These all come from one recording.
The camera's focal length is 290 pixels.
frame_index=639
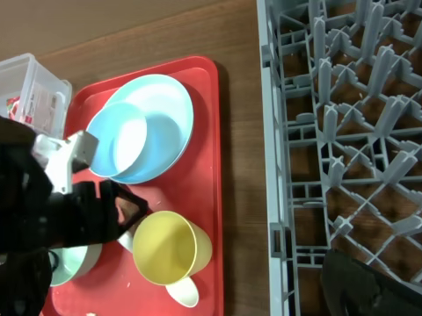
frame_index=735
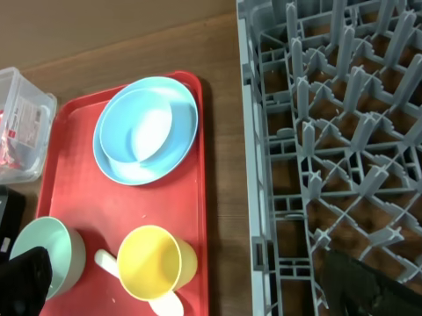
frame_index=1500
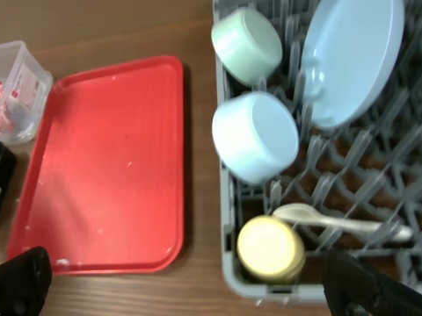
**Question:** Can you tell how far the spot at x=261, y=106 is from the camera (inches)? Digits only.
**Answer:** 13.6

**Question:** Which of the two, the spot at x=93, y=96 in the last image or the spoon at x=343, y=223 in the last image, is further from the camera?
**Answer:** spot at x=93, y=96 in the last image

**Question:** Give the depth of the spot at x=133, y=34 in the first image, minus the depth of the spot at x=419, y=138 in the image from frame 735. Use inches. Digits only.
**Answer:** 9.1

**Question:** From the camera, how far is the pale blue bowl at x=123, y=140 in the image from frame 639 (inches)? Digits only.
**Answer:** 16.9

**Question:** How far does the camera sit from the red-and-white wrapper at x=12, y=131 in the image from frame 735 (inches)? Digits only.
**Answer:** 17.2

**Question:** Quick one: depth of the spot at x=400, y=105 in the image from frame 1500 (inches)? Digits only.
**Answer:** 14.3

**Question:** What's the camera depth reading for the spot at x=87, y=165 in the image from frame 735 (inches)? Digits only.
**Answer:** 18.6

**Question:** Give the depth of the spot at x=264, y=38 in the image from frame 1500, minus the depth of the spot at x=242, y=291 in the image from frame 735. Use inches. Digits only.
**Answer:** 3.1

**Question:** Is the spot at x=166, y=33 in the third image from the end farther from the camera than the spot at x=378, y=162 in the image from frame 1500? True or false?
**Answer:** True

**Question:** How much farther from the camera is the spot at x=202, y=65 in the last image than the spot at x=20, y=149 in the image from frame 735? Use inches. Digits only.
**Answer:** 4.0

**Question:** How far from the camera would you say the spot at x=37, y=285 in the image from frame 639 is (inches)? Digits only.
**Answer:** 3.2

